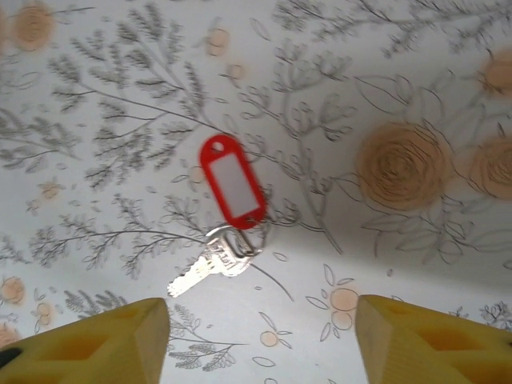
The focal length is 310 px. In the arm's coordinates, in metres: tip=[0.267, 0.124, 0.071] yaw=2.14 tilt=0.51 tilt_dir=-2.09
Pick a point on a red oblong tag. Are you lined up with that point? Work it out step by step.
Red oblong tag: at (232, 178)
Where the gripper would land: (291, 267)
Offset right in the picture ≈ -0.028 m
Offset up in the picture ≈ 0.043 m
Picture right, in the arm's axes = (cos(yaw), sin(yaw)) = (cos(2.14), sin(2.14)) = (-0.539, 0.842)
Picture up, in the arm's axes = (-sin(yaw), cos(yaw)) = (-0.842, -0.539)
Move = offset right × picture right + offset up × picture up = -0.028 × (-0.539, 0.842) + 0.043 × (-0.842, -0.539) = (-0.021, -0.047) m
Target = tip + move = (0.267, 0.124) + (-0.021, -0.047) = (0.246, 0.077) m
Length of the move = √((-0.021)² + (-0.047)²) = 0.051 m
Lined up (within 0.02 m)? 0.051 ≥ 0.02, so no
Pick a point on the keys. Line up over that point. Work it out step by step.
Keys: at (216, 262)
Where the gripper would land: (291, 267)
Offset right in the picture ≈ -0.039 m
Offset up in the picture ≈ 0.001 m
Picture right, in the arm's axes = (cos(yaw), sin(yaw)) = (cos(2.14), sin(2.14)) = (-0.539, 0.842)
Picture up, in the arm's axes = (-sin(yaw), cos(yaw)) = (-0.842, -0.539)
Move = offset right × picture right + offset up × picture up = -0.039 × (-0.539, 0.842) + 0.001 × (-0.842, -0.539) = (0.020, -0.033) m
Target = tip + move = (0.267, 0.124) + (0.020, -0.033) = (0.287, 0.091) m
Length of the move = √(0.020² + (-0.033)²) = 0.039 m
Lined up before moving (within 0.02 m)? 0.039 ≥ 0.02, so no
